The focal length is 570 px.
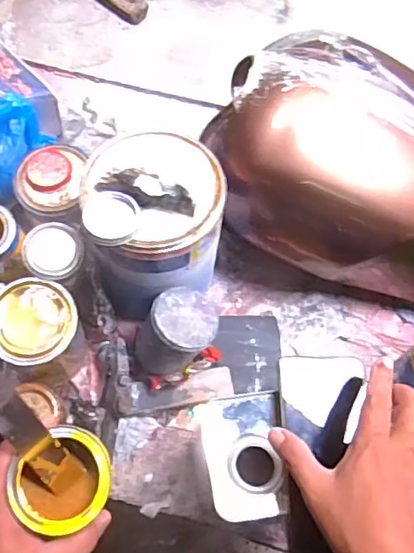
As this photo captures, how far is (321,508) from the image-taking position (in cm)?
41.3

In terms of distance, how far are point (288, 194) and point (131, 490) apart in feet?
1.411

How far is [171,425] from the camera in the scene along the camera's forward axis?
746 mm

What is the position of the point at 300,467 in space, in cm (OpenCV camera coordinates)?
(7.0, 14.5, 43.7)

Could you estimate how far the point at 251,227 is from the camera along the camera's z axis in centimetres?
76.3

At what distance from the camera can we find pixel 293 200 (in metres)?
0.747

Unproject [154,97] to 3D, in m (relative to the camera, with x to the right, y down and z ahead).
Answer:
(-0.087, -0.292, 0.919)

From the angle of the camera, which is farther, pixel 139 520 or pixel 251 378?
pixel 139 520

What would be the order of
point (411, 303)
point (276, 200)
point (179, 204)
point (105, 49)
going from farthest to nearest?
point (105, 49) → point (411, 303) → point (276, 200) → point (179, 204)

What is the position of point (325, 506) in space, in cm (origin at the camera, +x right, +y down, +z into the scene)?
(8.4, 16.4, 41.2)

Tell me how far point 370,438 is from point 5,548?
277mm

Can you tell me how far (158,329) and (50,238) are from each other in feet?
0.584

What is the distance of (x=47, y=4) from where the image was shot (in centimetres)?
188.3

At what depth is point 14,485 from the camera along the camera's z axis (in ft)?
1.292

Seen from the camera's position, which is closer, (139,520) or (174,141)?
(174,141)

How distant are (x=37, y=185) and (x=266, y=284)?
0.351 m

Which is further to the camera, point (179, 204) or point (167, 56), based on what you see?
point (167, 56)

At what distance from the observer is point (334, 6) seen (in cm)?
204.0

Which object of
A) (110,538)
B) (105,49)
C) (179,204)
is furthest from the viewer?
(105,49)

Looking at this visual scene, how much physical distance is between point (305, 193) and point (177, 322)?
0.243 m

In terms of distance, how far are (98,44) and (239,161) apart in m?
1.350

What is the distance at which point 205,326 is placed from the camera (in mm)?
657

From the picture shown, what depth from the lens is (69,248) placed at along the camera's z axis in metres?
0.679
